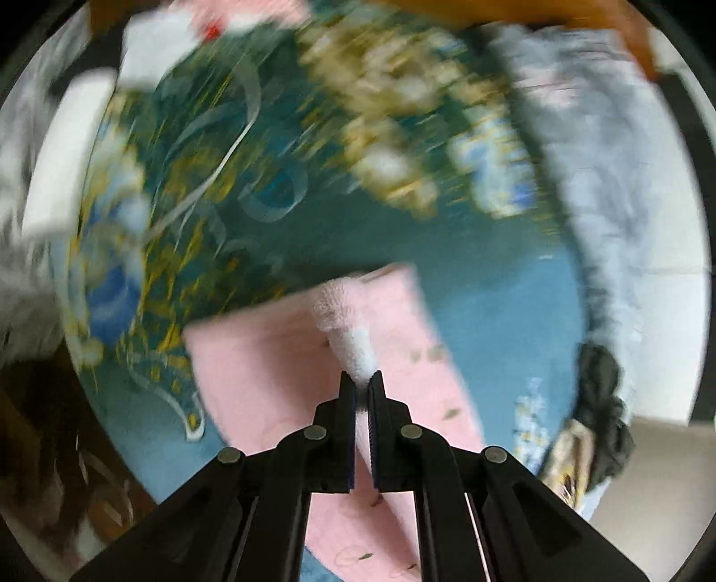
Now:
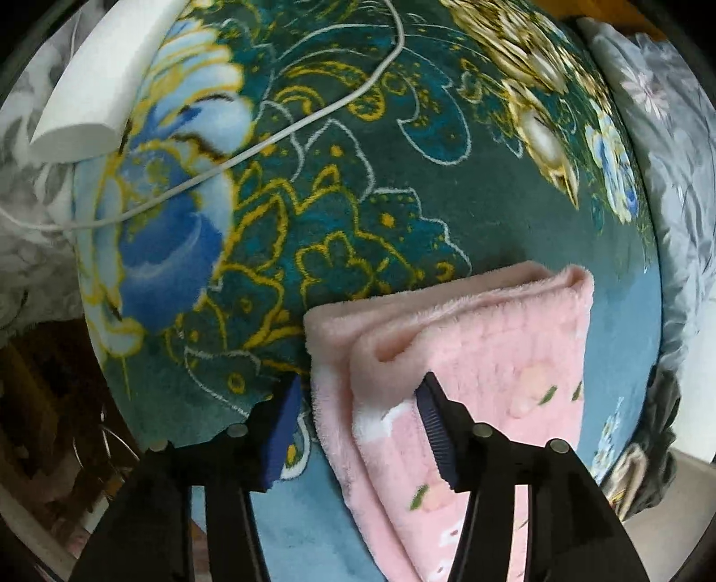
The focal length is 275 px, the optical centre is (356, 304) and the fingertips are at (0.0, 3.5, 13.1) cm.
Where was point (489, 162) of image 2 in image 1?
[316, 204]
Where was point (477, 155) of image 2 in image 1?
[304, 201]
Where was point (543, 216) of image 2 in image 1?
[381, 233]
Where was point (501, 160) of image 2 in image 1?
[327, 200]
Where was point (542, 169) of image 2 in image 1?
[376, 196]
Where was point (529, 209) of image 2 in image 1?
[362, 232]
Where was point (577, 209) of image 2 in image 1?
[426, 219]
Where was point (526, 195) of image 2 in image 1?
[357, 222]
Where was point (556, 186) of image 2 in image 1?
[394, 206]
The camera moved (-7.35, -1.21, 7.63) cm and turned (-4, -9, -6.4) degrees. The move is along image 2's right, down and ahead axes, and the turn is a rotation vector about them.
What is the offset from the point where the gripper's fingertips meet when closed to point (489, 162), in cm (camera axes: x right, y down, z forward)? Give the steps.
Match in image 1: (316, 204)
Lens distortion: too large to triangulate
Depth: about 14.9 cm
Right of the camera: about 8.8 cm
Down from the camera: about -9.4 cm
Offset = (right, down, depth) - fingertips = (8.8, -9.4, 14.9) - (0.0, 3.5, 13.1) = (8.8, -12.9, 1.8) cm
Is that point where the fingertips would close? no
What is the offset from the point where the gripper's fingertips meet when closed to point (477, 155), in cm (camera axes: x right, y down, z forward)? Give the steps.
Match in image 1: (304, 201)
Lens distortion: too large to triangulate
Depth: about 14.7 cm
Right of the camera: about 7.8 cm
Down from the camera: about -9.8 cm
Offset = (right, down, depth) - fingertips = (7.8, -9.8, 14.7) - (0.0, 3.5, 13.1) = (7.8, -13.3, 1.6) cm
Is that point where the fingertips would close? no
